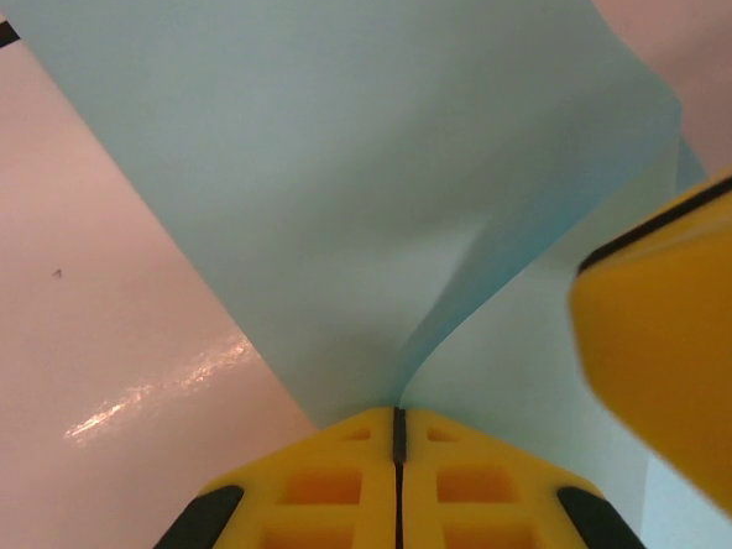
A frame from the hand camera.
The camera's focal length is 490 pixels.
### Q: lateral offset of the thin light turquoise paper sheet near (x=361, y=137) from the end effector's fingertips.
Left by 0.3 inches

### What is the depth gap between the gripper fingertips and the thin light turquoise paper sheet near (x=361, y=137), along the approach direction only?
1.0 inches

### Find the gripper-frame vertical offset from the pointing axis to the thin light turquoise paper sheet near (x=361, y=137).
Up by 2.0 inches

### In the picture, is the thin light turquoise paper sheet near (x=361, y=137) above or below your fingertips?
Above

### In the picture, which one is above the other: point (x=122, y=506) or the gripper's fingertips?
The gripper's fingertips

